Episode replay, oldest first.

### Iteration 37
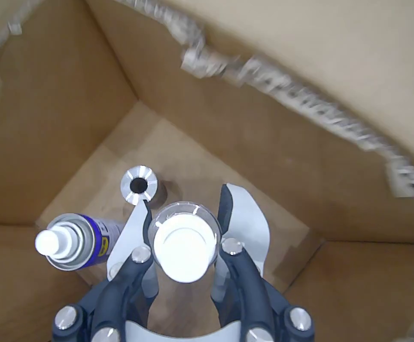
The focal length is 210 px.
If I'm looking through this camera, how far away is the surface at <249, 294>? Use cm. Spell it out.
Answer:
seven centimetres
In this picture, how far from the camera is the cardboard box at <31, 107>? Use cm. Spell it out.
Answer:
seventeen centimetres
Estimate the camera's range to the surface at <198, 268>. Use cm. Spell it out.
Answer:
eight centimetres
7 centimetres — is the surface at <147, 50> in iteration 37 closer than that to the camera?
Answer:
no

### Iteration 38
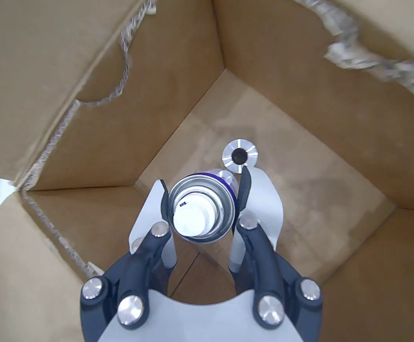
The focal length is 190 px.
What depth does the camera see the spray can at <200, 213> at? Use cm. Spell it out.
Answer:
nine centimetres

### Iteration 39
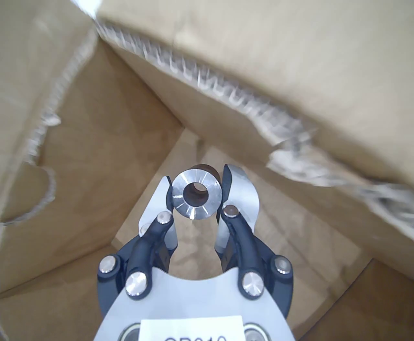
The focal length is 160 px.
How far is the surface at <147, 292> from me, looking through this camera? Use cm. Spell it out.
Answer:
six centimetres
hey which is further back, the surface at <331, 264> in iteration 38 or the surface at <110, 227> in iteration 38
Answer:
the surface at <331, 264> in iteration 38
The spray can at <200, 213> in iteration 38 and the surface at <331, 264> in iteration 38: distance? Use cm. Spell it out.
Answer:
twenty-four centimetres
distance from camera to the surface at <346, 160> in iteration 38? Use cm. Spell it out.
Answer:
twenty-three centimetres
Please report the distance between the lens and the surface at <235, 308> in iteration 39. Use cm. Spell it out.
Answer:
six centimetres
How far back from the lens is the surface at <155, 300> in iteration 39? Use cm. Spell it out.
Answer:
six centimetres
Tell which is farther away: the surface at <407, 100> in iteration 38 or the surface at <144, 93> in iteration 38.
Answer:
the surface at <144, 93> in iteration 38
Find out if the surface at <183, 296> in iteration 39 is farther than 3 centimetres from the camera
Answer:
yes
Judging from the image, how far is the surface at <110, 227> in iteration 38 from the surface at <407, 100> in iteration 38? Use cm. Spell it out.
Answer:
twenty-six centimetres
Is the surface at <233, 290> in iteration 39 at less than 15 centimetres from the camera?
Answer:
yes
